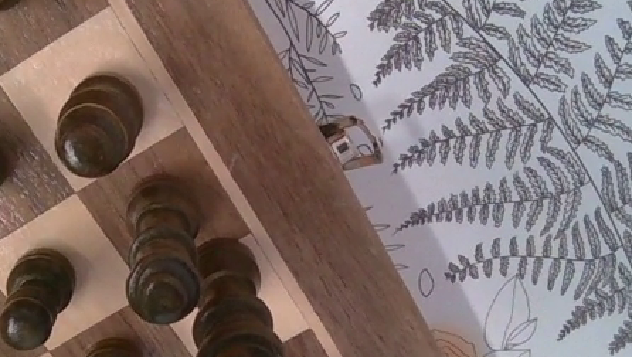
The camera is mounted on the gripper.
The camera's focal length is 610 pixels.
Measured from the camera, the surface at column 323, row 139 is 14.5 centimetres away.
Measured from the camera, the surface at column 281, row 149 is 14.3 centimetres away.
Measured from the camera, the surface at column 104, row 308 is 14.2 centimetres away.
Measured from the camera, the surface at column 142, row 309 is 9.6 centimetres away.
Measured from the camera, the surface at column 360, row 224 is 15.2 centimetres away.
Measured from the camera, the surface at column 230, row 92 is 13.6 centimetres away.
